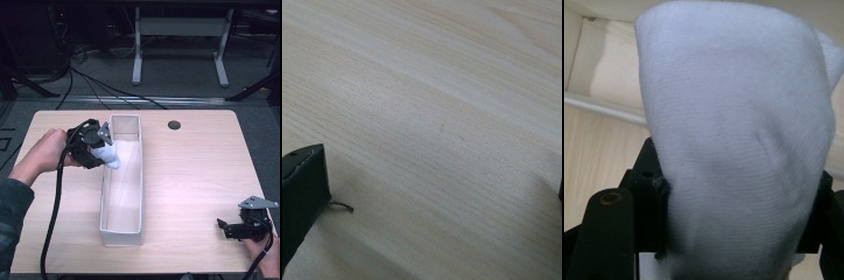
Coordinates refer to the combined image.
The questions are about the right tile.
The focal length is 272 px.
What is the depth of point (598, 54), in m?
0.310
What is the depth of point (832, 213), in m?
0.073
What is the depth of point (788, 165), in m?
0.073
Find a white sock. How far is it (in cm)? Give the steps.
Position in the image: (734, 154)
Opposite edges: (655, 145), (829, 145)
Size in the image = 829 - 655 = 174 px
Actual size ~ 5.0 cm
Depth = focal length * actual size / size in the image = 272 * 5.0 / 174 = 7.8 cm
